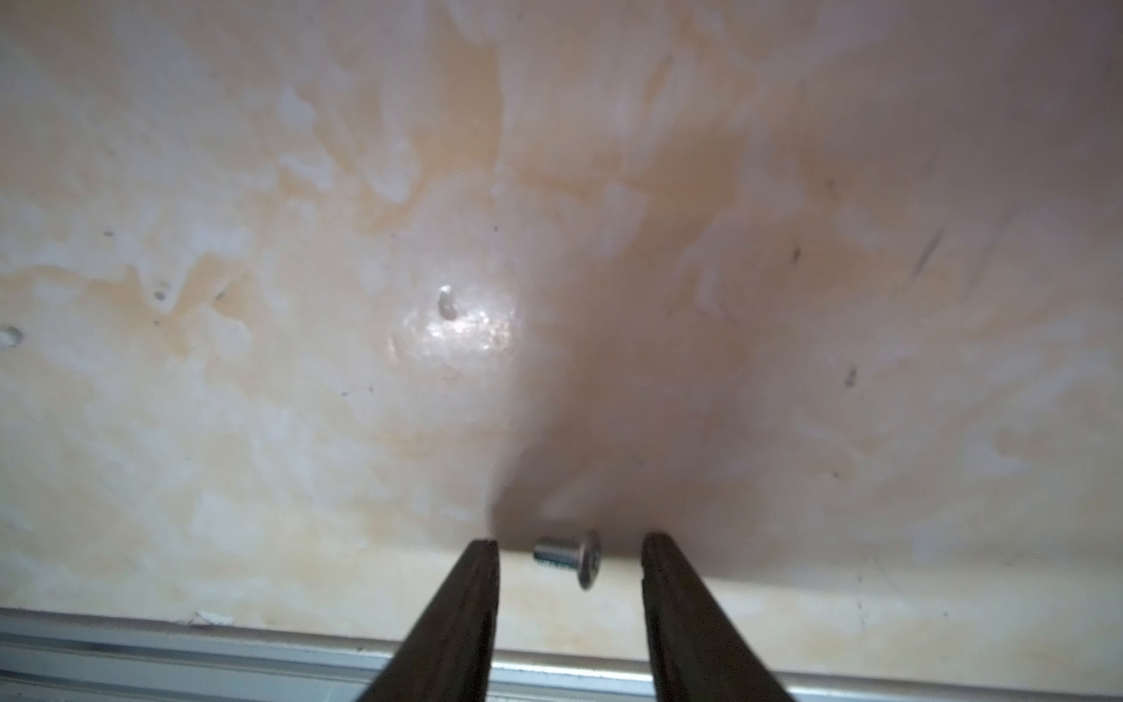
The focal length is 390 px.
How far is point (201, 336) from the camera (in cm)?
8.6
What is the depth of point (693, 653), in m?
0.068
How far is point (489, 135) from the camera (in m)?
0.062
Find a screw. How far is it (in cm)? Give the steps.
Position in the image: (575, 554)
Opposite edges: (550, 537), (599, 565)
Span in pixels = √((599 − 550)² + (565 − 537)²) = 56 px
Actual span ≈ 1.4 cm
Depth = focal length × actual span ÷ span in pixels = 390 × 1.4 ÷ 56 = 9.8 cm
